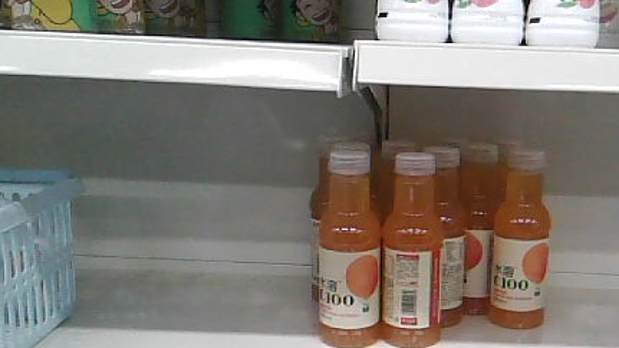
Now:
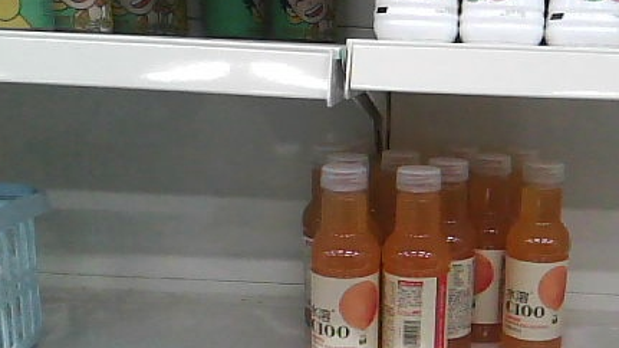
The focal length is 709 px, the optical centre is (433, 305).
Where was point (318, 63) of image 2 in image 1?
[328, 61]
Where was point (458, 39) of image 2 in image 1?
[450, 40]
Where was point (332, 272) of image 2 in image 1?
[338, 246]
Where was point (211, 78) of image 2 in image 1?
[239, 73]
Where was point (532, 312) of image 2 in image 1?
[517, 285]
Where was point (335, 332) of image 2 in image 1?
[341, 301]
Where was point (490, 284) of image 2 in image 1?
[479, 261]
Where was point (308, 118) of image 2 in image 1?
[314, 113]
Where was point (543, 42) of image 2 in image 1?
[523, 43]
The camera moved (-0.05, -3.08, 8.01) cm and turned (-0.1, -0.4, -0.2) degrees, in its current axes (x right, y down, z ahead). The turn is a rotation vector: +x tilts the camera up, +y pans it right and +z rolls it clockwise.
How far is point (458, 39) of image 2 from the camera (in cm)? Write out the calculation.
Same point in image 1: (450, 40)
Lens distortion: small
With the camera's turn undone = (450, 40) rotated by (0.1, 0.4, 0.2) degrees = (456, 39)
Disparity in x = 456 - 458 = -2 px, too small to triangulate
Depth: about 55.1 cm
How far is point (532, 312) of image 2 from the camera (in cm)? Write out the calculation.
Same point in image 1: (517, 285)
Lens distortion: small
With the camera's turn undone = (517, 285) rotated by (0.1, 0.4, 0.2) degrees = (522, 284)
Disparity in y = 284 - 312 = -28 px
Pixels from centre = 284 - 305 = -21 px
Depth = (focal length * move down - pixels from centre * move ahead) / disparity = (709 * (-3.08) - (-21) * 8.01) / (-28) = (-2183.72 - (-168.21)) / (-28) = -2015.51 / (-28) = 72.0 cm
